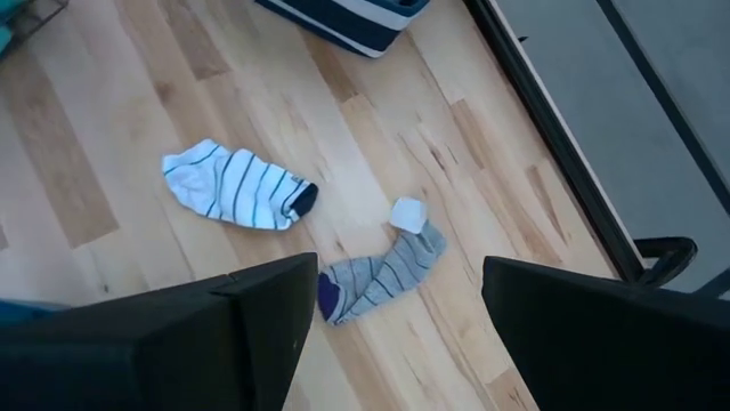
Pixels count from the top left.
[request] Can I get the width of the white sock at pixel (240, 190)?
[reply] approx. 8 centimeters
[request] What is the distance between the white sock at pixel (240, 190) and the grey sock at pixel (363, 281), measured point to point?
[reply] approx. 16 centimeters
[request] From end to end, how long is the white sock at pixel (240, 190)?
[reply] approx. 15 centimeters
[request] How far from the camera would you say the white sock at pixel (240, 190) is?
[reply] approx. 37 centimeters
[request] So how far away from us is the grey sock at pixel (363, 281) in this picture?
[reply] approx. 40 centimeters
